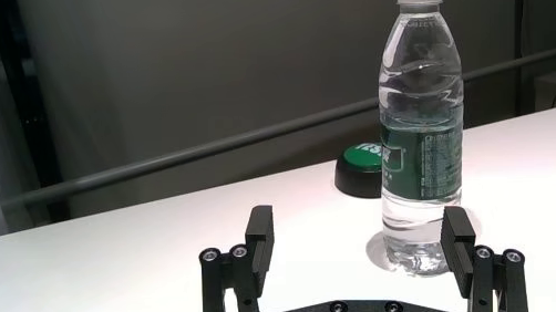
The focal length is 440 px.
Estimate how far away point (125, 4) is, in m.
0.810
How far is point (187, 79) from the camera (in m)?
0.898
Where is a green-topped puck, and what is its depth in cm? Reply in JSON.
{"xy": [357, 174], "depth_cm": 45.9}
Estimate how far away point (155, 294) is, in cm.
34.1
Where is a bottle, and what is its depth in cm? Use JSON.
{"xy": [421, 95], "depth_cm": 29.6}
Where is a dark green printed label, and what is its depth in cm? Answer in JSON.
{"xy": [421, 162], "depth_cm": 30.7}
